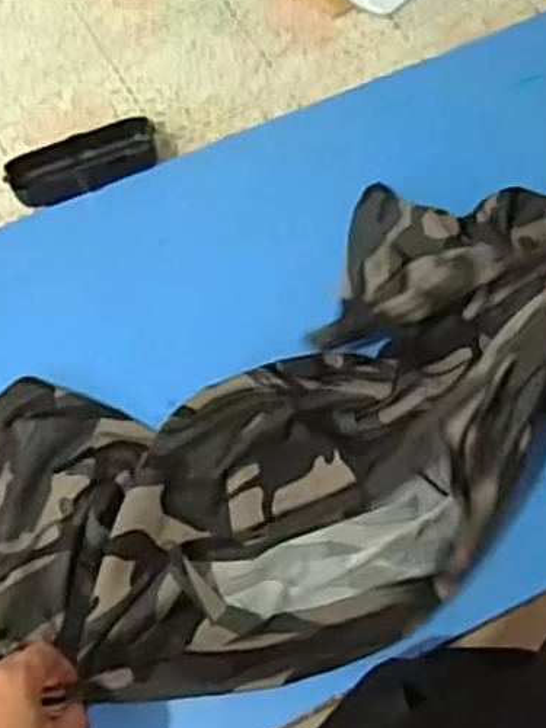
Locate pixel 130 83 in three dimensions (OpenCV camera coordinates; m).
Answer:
(-0.111, -0.222, 0.730)

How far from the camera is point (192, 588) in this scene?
54.7 cm

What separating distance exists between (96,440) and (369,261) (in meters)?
0.224

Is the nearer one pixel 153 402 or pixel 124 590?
pixel 124 590

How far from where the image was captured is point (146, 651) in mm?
547

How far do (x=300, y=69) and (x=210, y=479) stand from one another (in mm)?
350

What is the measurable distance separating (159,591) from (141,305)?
8.92 inches

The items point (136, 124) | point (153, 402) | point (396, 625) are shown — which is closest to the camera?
point (396, 625)

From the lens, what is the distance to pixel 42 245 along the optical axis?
0.683 metres

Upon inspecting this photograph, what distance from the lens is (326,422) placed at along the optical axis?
0.580m

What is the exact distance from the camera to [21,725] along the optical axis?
1.440 ft

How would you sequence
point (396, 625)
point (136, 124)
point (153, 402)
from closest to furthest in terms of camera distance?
point (396, 625), point (153, 402), point (136, 124)

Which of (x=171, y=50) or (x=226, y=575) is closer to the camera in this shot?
(x=226, y=575)

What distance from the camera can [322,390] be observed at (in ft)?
1.876

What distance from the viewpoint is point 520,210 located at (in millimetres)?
638

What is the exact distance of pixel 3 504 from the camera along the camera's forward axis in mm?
588

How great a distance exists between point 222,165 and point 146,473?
267 mm

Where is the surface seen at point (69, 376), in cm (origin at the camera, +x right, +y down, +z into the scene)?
(-14.2, 1.0, 63.8)

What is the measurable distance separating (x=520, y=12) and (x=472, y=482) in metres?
0.434

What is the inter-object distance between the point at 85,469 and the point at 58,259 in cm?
18.1

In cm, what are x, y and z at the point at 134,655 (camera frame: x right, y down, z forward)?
(-8.4, 17.9, 54.5)

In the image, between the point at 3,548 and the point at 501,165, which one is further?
the point at 501,165

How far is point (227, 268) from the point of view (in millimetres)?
685
